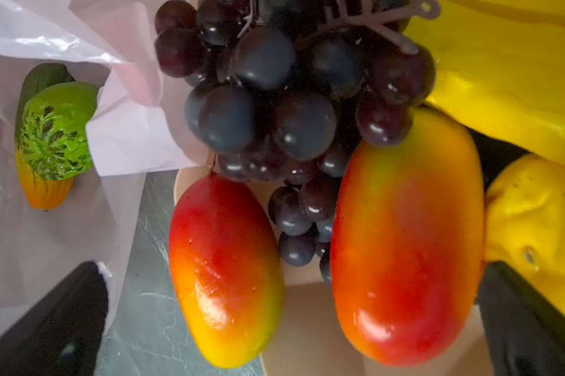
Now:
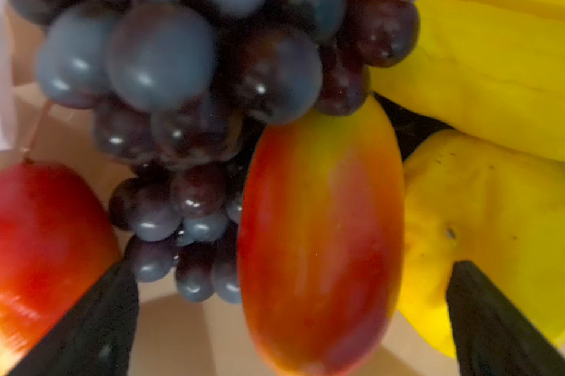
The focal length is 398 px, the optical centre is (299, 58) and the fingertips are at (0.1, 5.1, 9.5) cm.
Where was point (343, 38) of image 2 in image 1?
[372, 87]
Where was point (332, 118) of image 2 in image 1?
[385, 148]
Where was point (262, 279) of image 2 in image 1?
[339, 273]
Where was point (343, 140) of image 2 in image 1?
[397, 165]
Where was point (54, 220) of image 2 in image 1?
[226, 214]
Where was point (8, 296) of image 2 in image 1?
[202, 260]
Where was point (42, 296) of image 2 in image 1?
[220, 264]
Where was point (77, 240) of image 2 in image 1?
[241, 230]
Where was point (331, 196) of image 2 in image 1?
[383, 213]
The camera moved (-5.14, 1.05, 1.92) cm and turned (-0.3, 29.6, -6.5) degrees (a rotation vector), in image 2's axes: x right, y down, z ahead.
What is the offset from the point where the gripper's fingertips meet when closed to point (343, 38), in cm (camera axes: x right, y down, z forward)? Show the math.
In image 1: (372, 87)
Lens distortion: small
Corrected for the turn = (372, 87) rotated by (0.3, -29.6, 6.5) degrees = (157, 82)
Shift in x = 157 − 343 = -186 px
Pixels from centre = 157 − 299 = -142 px
Depth = (focal length × move right − pixels from centre × move ahead) / shift = (398 × (-5.14) − (-142) × 1.92) / (-186) = (-2045.72 − (-272.64)) / (-186) = -1773.08 / (-186) = 9.5 cm
Right of the camera = (x − centre x) × depth / focal length = (343 − 299) × 9.5 / 398 = 1.1 cm
Down from the camera = (y − centre y) × depth / focal length = (38 − 58) × 9.5 / 398 = -0.5 cm
Offset = (right, down, depth) − fingertips = (1.1, -0.5, 9.5) − (0.1, 5.1, 9.5) = (1.0, -5.6, 0.0) cm
Between the fingers? no
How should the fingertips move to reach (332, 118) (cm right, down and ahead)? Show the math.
In image 1: (385, 148)
Lens distortion: small
Corrected for the turn = (385, 148) rotated by (0.3, -29.6, 6.5) degrees = (163, 146)
Shift in x = 163 − 332 = -169 px
Pixels from centre = 163 − 299 = -136 px
Depth = (focal length × move right − pixels from centre × move ahead) / shift = (398 × (-5.14) − (-136) × 1.92) / (-169) = (-2045.72 − (-261.12)) / (-169) = -1784.6 / (-169) = 10.6 cm
Right of the camera = (x − centre x) × depth / focal length = (332 − 299) × 10.6 / 398 = 0.9 cm
Down from the camera = (y − centre y) × depth / focal length = (118 − 58) × 10.6 / 398 = 1.6 cm
Offset = (right, down, depth) − fingertips = (0.9, 1.6, 10.6) − (0.1, 5.1, 9.5) = (0.8, -3.5, 1.1) cm
Between the fingers? no
